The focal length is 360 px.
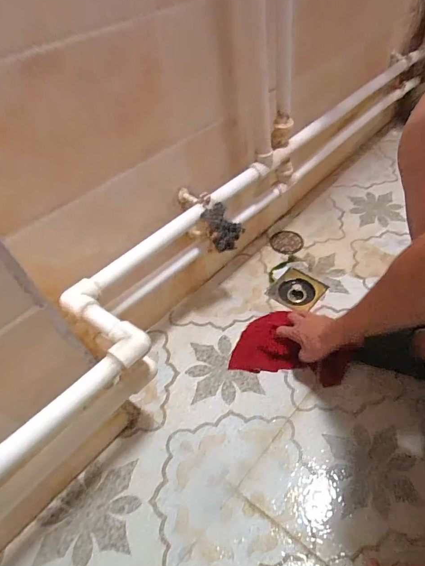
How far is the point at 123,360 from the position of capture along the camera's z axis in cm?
42.9

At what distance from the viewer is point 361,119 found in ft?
2.924

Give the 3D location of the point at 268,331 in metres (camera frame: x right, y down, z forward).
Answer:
(0.114, 0.099, 0.677)

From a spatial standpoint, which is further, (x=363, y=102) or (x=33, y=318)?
(x=363, y=102)

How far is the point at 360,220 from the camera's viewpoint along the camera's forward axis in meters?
0.881

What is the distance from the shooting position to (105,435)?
0.583 m

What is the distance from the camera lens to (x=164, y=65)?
53.1 centimetres

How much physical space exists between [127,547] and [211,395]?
0.245 meters

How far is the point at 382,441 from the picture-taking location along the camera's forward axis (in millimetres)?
502

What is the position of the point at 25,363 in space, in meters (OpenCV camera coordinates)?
(-0.186, 0.088, 0.403)

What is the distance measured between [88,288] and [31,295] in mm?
123

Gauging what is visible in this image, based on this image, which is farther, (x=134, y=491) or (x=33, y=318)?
(x=134, y=491)

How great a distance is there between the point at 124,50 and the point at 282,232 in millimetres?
498

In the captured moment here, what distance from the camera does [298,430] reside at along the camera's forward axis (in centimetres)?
54.3

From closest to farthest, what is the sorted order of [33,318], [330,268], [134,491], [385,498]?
1. [33,318]
2. [385,498]
3. [134,491]
4. [330,268]

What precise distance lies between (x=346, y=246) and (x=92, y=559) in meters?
0.753

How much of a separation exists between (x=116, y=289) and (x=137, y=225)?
0.341 feet

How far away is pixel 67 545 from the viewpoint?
0.482 m

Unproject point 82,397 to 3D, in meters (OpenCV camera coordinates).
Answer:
(-0.136, 0.131, 0.412)

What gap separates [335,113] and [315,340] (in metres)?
0.523

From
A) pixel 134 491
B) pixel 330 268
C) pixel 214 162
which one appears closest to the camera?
pixel 134 491

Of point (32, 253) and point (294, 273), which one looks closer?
point (32, 253)

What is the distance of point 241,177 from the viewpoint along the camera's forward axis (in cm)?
65.8
